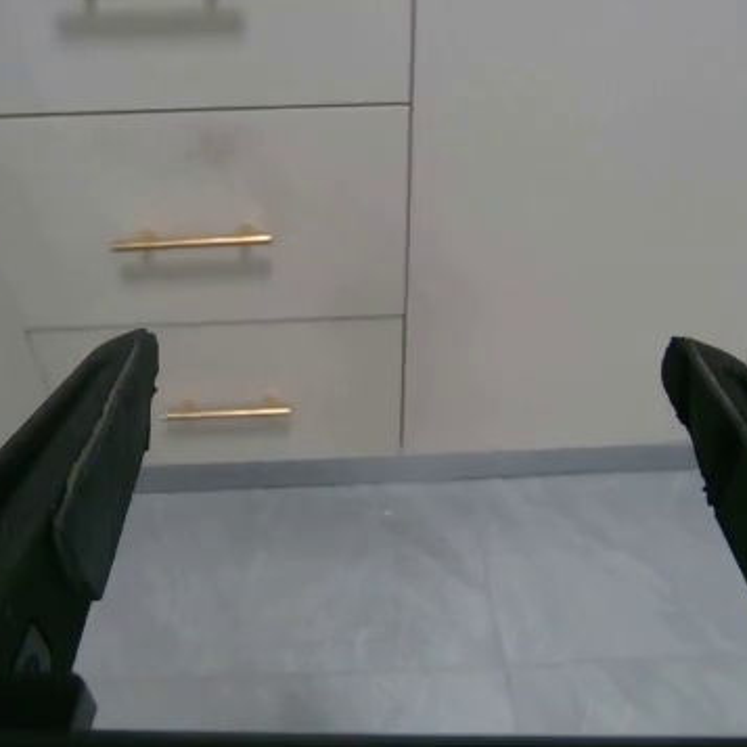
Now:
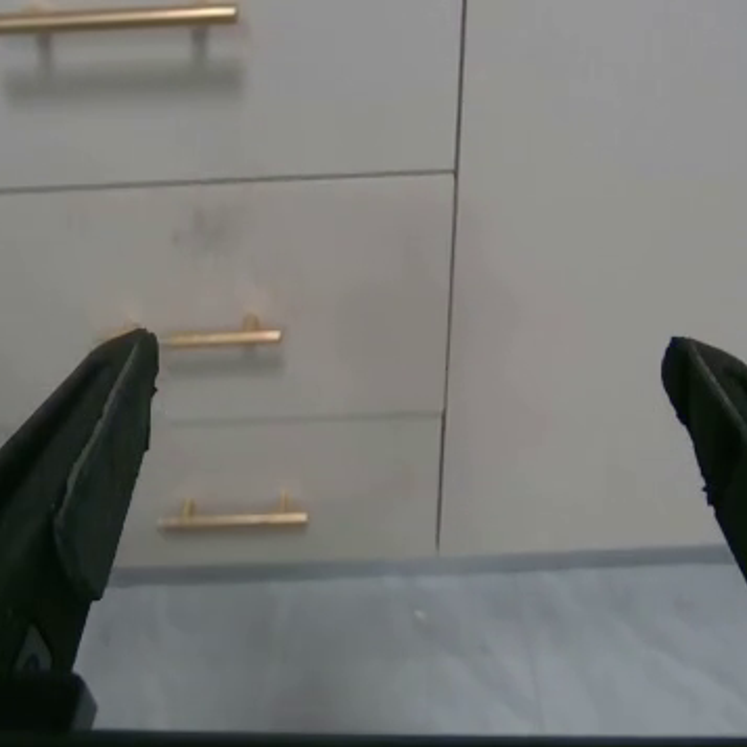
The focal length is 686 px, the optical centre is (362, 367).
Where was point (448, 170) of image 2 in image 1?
[405, 102]
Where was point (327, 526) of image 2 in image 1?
[307, 432]
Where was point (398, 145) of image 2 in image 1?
[364, 80]
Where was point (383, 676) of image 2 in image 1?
[356, 558]
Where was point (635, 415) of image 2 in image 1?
[565, 325]
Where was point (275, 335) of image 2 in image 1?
[266, 238]
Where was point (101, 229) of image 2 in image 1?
[125, 147]
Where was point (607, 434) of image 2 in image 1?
[544, 343]
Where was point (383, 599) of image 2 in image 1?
[356, 498]
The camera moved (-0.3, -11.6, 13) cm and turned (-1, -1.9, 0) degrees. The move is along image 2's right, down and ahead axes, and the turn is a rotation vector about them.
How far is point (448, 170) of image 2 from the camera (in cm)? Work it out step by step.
Match in image 1: (405, 102)
Lens distortion: small
Corrected for the turn = (405, 102) rotated by (1, 1.9, 0) degrees = (428, 87)
Disparity in y = 87 - 170 = -83 px
Pixels from centre = 87 - 367 = -280 px
Depth = (focal length × move down - pixels from centre × move ahead) / disparity = (686 × (-11.6) - (-280) × 13) / (-83) = (-7957.6 - (-3640)) / (-83) = -4317.6 / (-83) = 52.0 cm
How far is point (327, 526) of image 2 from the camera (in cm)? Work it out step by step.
Match in image 1: (307, 432)
Lens distortion: small
Corrected for the turn = (307, 432) rotated by (1, 1.9, 0) degrees = (330, 420)
Disparity in y = 420 - 526 = -106 px
Pixels from centre = 420 - 367 = 53 px
Depth = (focal length × move down - pixels from centre × move ahead) / disparity = (686 × (-11.6) - 53 × 13) / (-106) = (-7957.6 - 689) / (-106) = -8646.6 / (-106) = 81.6 cm
